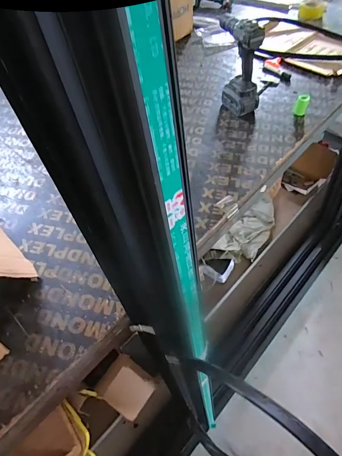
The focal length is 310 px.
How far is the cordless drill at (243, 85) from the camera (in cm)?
100.1
